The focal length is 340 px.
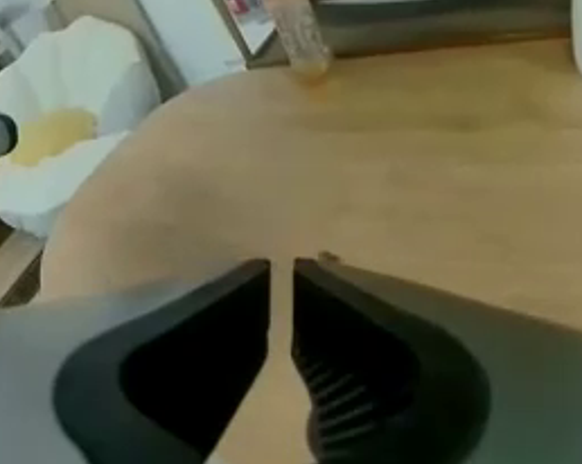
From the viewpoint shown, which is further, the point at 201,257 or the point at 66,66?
the point at 66,66

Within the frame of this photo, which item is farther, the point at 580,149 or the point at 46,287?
the point at 46,287

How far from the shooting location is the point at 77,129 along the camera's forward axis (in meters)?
1.142

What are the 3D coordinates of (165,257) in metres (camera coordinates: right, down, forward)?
(-0.140, 0.034, 0.392)

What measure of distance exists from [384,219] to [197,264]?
19.5cm

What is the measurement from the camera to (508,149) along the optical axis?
0.954 ft

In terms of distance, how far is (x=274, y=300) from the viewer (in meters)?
0.314

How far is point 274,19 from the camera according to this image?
39.7 cm

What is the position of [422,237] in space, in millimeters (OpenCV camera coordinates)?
(110, 9, 289)

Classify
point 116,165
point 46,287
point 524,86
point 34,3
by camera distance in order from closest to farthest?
point 524,86 < point 46,287 < point 116,165 < point 34,3

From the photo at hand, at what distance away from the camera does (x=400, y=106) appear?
0.381 metres

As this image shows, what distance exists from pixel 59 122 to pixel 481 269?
143.9 centimetres

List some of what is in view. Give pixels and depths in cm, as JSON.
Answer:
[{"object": "white cushion", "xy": [77, 102], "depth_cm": 121.6}]

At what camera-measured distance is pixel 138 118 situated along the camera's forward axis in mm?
1089

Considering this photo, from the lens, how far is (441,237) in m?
0.282

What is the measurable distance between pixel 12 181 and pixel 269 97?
3.735 feet

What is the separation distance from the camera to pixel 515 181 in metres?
0.274

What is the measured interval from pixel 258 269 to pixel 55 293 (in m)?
0.438
